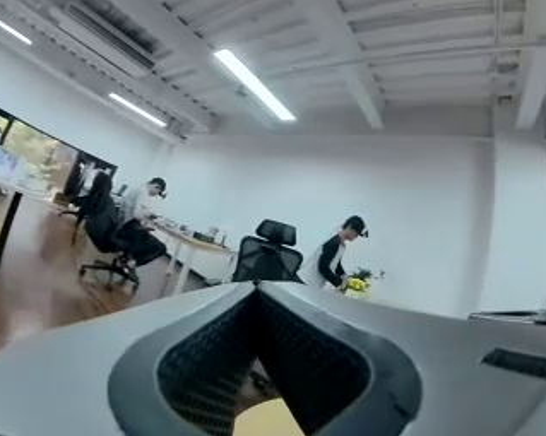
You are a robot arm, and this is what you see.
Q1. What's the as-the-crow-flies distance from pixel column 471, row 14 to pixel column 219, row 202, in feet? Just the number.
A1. 13.3

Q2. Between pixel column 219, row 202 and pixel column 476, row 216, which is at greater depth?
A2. pixel column 219, row 202

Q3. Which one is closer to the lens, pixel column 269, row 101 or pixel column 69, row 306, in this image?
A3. pixel column 69, row 306

